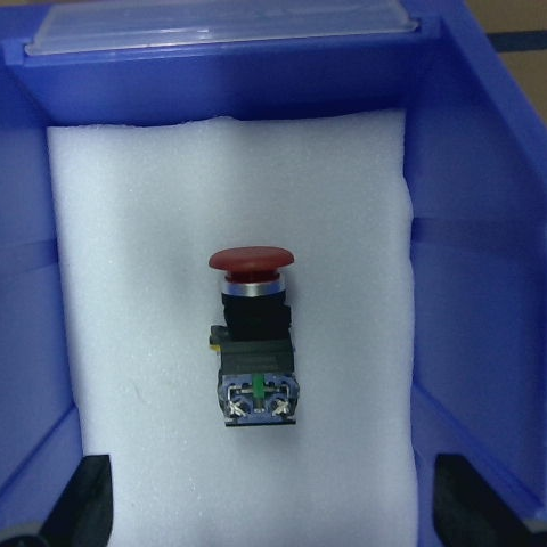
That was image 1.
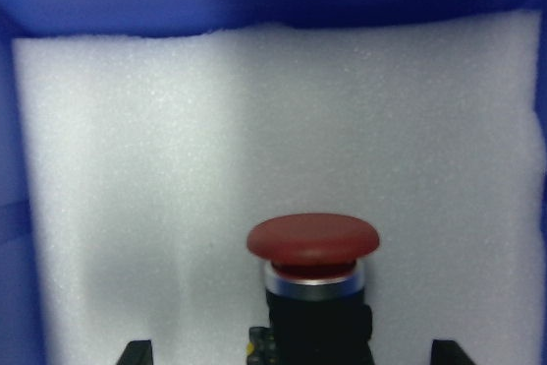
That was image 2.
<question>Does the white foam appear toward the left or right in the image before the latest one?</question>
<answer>Left</answer>
